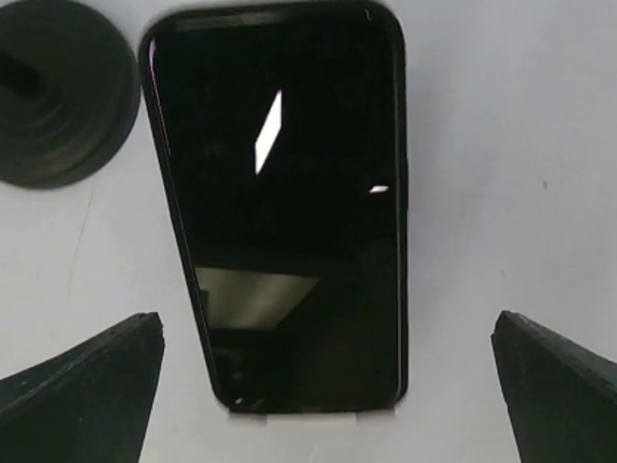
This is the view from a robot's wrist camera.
The phone measures 76 millimeters across.
Out of the black stand @ (43, 82) and the phone, the one further from the camera is the black stand.
